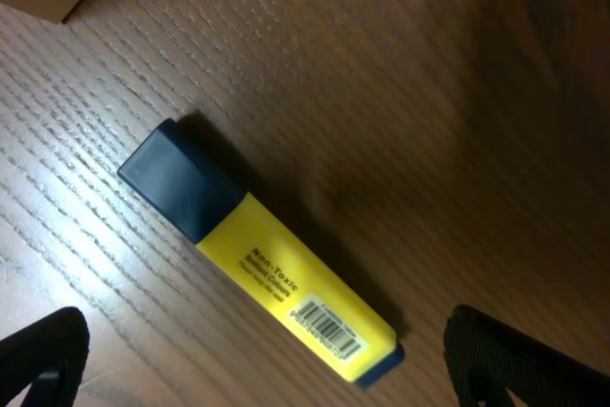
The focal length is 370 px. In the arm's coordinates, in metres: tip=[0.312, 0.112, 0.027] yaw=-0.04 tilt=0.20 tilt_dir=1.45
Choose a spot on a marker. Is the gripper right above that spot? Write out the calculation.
Marker: pixel (212, 209)
Where the gripper would land: (261, 290)
Offset right in the picture ≈ -0.015 m
Offset up in the picture ≈ 0.027 m
Picture right, in the arm's axes = (cos(yaw), sin(yaw)) = (cos(-0.04), sin(-0.04)) = (0.999, -0.040)
Picture up, in the arm's axes = (-sin(yaw), cos(yaw)) = (0.040, 0.999)
Move = offset right × picture right + offset up × picture up = -0.015 × (0.999, -0.040) + 0.027 × (0.040, 0.999) = (-0.014, 0.028) m
New position = tip + move = (0.312, 0.112) + (-0.014, 0.028) = (0.298, 0.140) m
Distance to move = √((-0.014)² + 0.028²) = 0.031 m
Lined up (within 0.02 m)? 0.031 ≥ 0.02, so no
